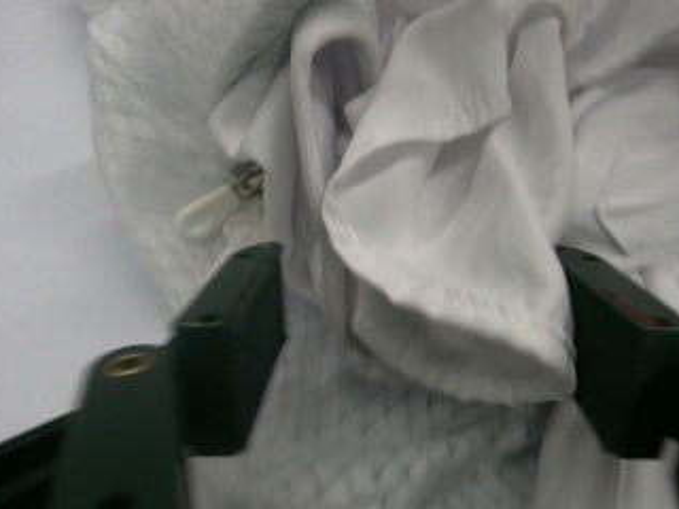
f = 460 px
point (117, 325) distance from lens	135 millimeters.
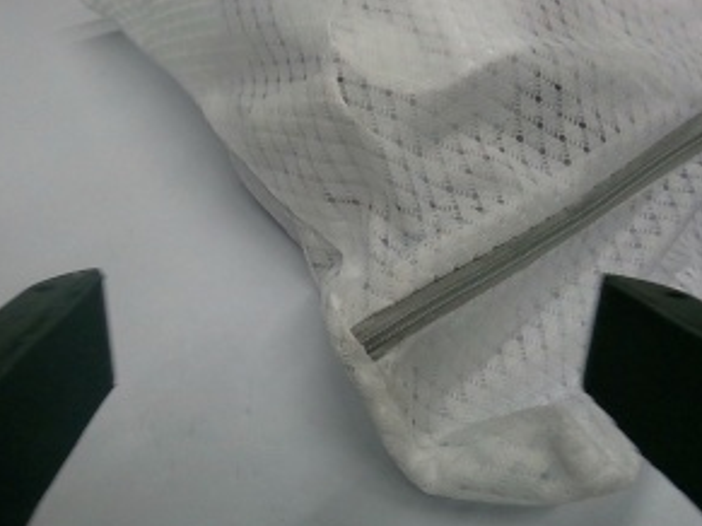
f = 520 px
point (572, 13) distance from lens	178 millimeters.
